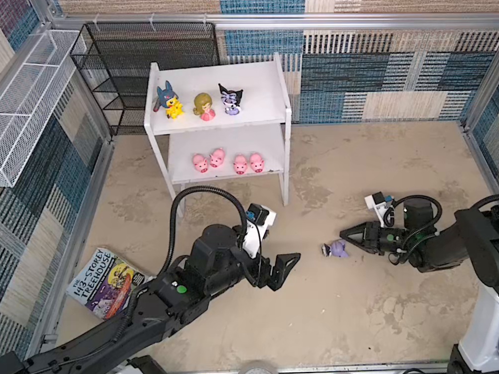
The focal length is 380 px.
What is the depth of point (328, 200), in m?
1.054
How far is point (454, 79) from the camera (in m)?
1.145
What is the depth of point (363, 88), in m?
1.169
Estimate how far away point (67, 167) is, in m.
1.042
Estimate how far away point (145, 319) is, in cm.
53.1
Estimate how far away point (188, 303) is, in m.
0.574
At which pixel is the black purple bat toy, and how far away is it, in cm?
(231, 98), 74.9 cm
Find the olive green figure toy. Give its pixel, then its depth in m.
(203, 108), 0.762 m
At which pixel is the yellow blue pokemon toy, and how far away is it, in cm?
(167, 99), 75.1 cm
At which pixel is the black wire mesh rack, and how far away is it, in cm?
(120, 58), 105.8 cm
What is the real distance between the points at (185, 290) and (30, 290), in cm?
51.8
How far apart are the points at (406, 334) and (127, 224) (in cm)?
74.2
